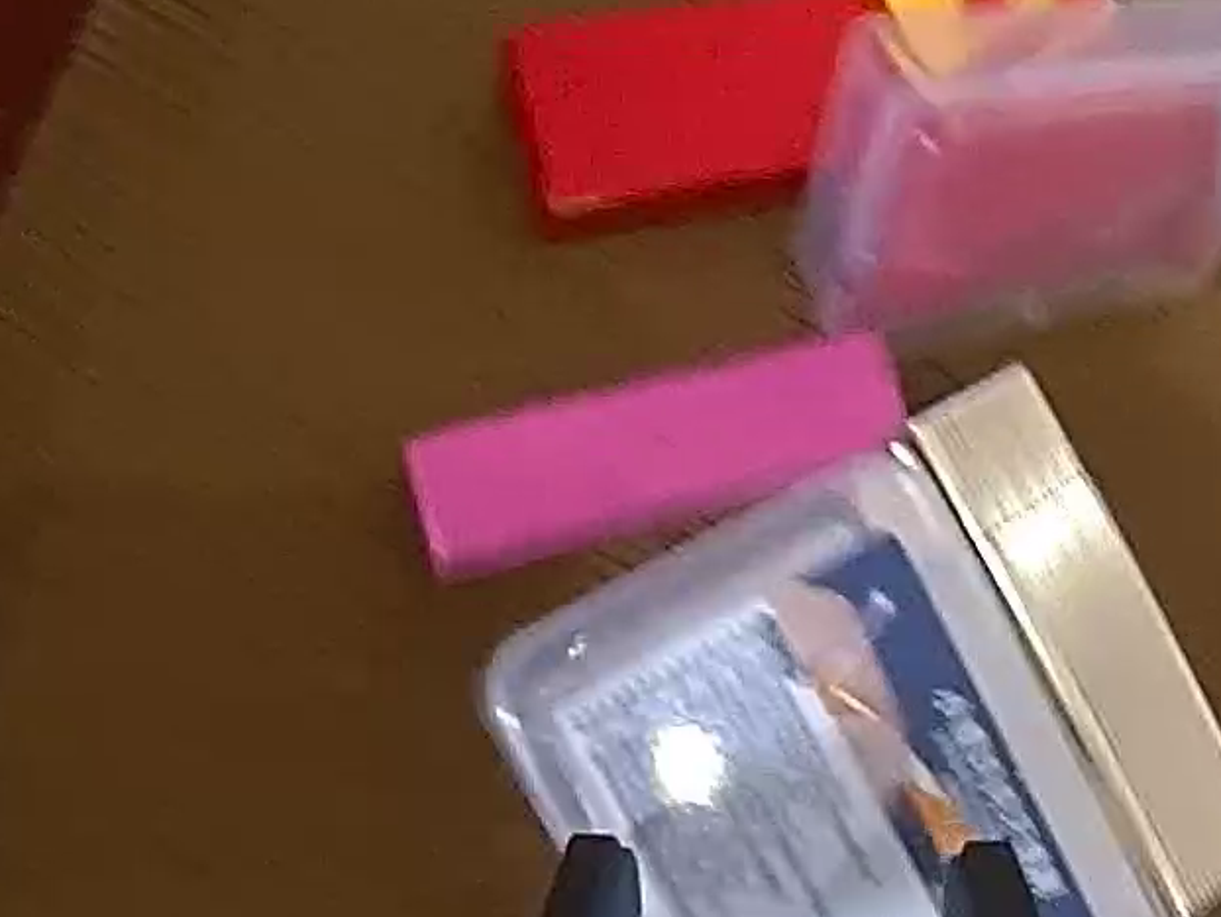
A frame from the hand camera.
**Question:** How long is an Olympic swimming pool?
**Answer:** 50 metres

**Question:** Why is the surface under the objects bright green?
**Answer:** It isn't green; it's brown.

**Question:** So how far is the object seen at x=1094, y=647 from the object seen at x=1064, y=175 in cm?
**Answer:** 6.4cm

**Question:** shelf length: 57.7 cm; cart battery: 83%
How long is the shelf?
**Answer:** The shelf is 57.7 cm long.

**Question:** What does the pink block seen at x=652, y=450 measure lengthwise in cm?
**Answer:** 6.2cm

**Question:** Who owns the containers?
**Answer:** Can't tell from the photo.

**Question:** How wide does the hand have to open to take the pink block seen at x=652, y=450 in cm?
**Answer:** 1.8cm

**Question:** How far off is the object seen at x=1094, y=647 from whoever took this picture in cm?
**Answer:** 15.8cm

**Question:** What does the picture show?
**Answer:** Brightly coloured blocks and clear plastic containers lie on a brown surface, with dark gripper tips at the bottom edge.

